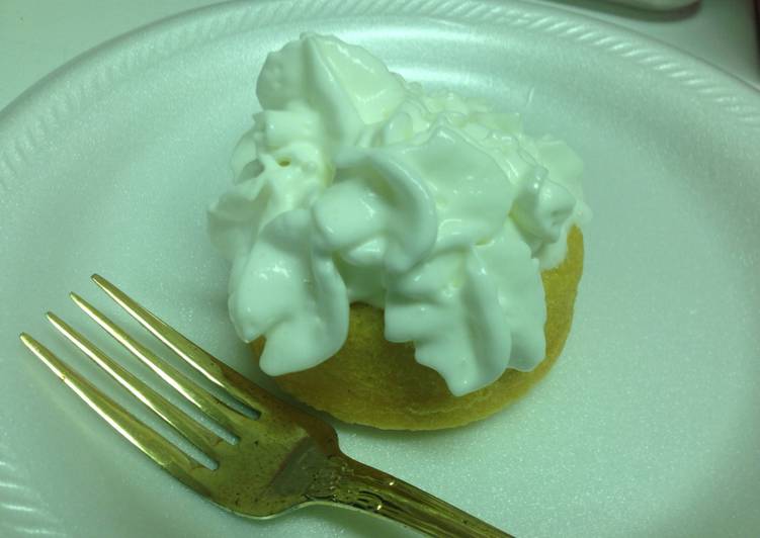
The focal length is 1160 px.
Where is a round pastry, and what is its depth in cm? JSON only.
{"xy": [395, 241], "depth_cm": 23.2}
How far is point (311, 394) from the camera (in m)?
0.257
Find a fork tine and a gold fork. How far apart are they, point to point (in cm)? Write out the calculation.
Fork tine: at (121, 420), depth ≈ 24.7 cm
Gold fork: at (263, 441), depth ≈ 24.9 cm
Difference across the image ≈ 3.0 cm
Depth difference = 24.9 - 24.7 = 0.2 cm
Total distance = √(difference across the image² + depth difference²) = √(3.0² + 0.2²) = 3.0 cm
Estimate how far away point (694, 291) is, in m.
0.292
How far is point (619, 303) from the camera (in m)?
0.291
